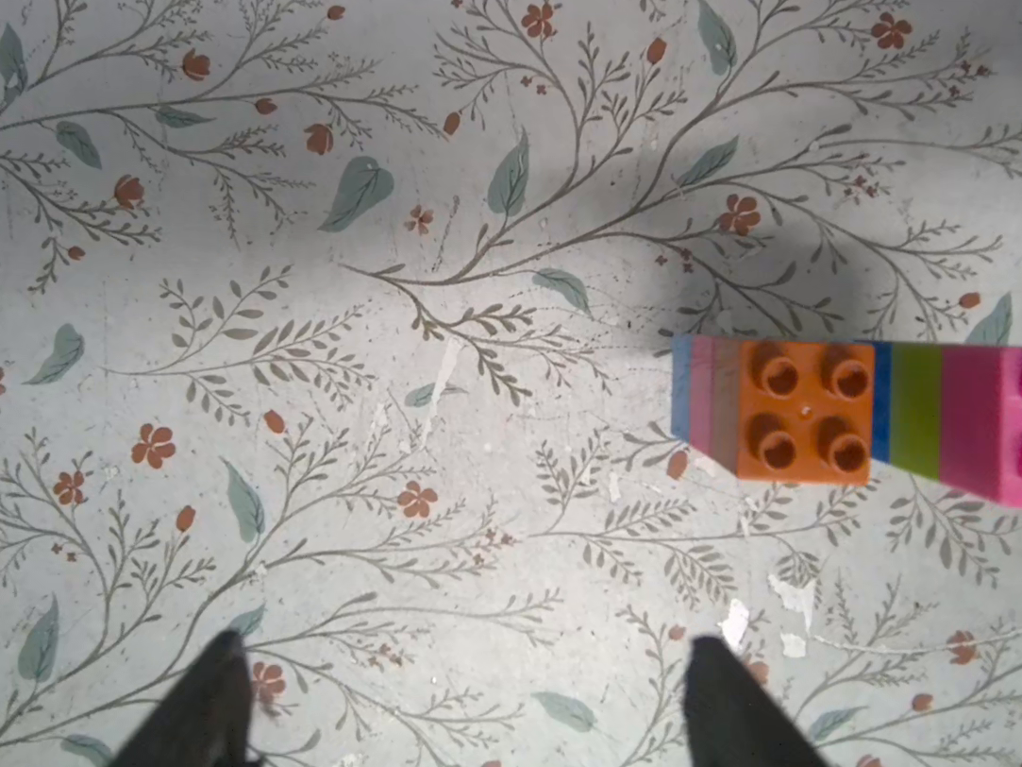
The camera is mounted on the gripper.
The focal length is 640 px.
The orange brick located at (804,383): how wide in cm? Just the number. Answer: 3
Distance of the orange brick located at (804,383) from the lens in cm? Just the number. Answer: 15
